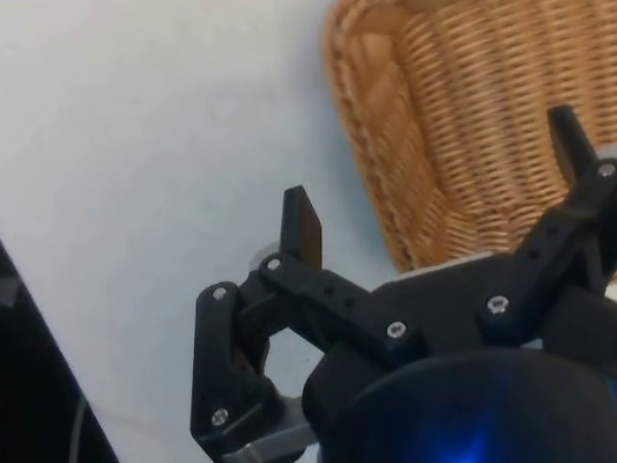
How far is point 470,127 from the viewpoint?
398 mm

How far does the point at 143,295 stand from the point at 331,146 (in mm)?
192

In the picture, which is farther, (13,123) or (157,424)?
(157,424)

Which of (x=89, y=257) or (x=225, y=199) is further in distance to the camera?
(x=89, y=257)

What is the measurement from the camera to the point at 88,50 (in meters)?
0.425

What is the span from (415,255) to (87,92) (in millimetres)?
223

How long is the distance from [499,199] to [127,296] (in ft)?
0.919

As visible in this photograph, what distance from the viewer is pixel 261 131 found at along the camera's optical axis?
434mm

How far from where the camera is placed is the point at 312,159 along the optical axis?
1.440 ft

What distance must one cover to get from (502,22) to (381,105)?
7.4cm

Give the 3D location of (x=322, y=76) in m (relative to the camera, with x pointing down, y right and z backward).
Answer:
(-0.089, 0.008, -0.409)

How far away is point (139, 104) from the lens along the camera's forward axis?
438mm

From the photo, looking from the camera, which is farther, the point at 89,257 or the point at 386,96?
the point at 89,257

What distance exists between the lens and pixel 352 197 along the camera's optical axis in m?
0.449

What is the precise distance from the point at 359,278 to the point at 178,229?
12.9 cm

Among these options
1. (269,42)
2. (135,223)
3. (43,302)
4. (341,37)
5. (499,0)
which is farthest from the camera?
(43,302)

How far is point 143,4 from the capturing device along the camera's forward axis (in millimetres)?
404

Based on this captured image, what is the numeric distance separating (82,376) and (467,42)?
0.407 metres

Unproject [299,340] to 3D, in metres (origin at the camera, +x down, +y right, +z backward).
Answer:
(0.082, -0.007, -0.525)

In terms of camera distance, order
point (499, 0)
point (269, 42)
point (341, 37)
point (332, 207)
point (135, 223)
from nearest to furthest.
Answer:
point (341, 37) → point (499, 0) → point (269, 42) → point (332, 207) → point (135, 223)

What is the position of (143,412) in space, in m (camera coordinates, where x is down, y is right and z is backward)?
(0.153, -0.139, -0.598)

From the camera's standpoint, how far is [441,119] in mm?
398

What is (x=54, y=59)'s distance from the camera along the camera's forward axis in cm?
43.2
